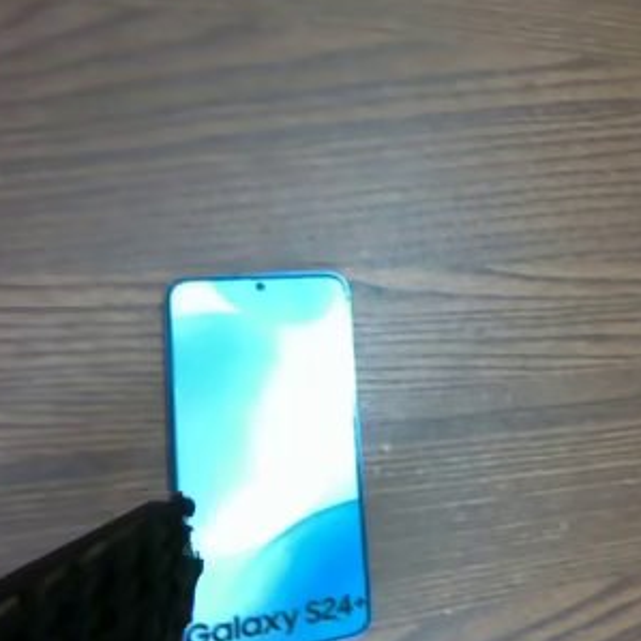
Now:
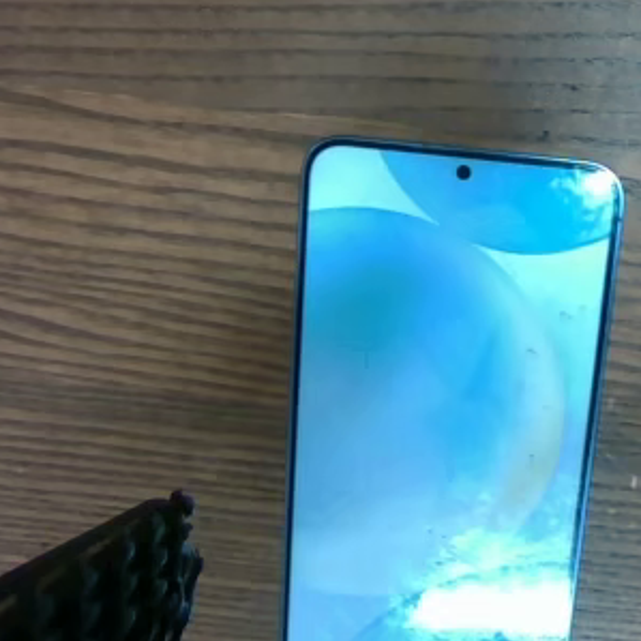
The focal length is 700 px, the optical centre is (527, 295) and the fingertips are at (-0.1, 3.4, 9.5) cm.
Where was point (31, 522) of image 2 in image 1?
out of view
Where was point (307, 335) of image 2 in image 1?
[179, 393]
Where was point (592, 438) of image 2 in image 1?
[358, 426]
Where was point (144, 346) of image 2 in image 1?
[58, 425]
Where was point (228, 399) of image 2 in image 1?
[120, 449]
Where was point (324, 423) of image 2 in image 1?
[194, 443]
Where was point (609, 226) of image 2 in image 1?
[344, 304]
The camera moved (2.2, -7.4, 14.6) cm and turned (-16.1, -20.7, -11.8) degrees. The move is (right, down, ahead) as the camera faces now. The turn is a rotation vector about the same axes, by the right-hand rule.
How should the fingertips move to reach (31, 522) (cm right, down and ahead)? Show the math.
In image 1: out of view, so can't triangulate
Depth by eye ~ 18.4 cm
Right of the camera ~ -13.2 cm
Down from the camera ~ 6.0 cm
From the fingertips = (right, down, depth) - fingertips = (-13.2, 6.0, 18.4) - (-0.1, 3.4, 9.5) = (-13.1, 2.6, 8.9) cm
Would the fingertips close on that exact spot? no
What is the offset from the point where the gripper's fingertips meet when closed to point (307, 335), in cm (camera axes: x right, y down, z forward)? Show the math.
In image 1: (179, 393)
Lens distortion: small
With the camera's turn undone = (179, 393) rotated by (16.1, 20.7, 11.8) degrees = (463, 152)
Shift in y = 152 - 335 = -183 px
Pixels from centre = 152 - 295 = -143 px
Depth = (focal length * move down - pixels from centre * move ahead) / shift = (700 * (-7.4) - (-143) * 14.6) / (-183) = (-5180 - (-2087.8)) / (-183) = -3092.2 / (-183) = 16.9 cm
Right of the camera = (x - centre x) * depth / focal length = (307 - 527) * 16.9 / 700 = -5.3 cm
Down from the camera = (y - centre y) * depth / focal length = (335 - 295) * 16.9 / 700 = 1.0 cm
From the fingertips = (right, down, depth) - fingertips = (-5.3, 1.0, 16.9) - (-0.1, 3.4, 9.5) = (-5.2, -2.4, 7.4) cm
Would the fingertips close on that exact spot? no
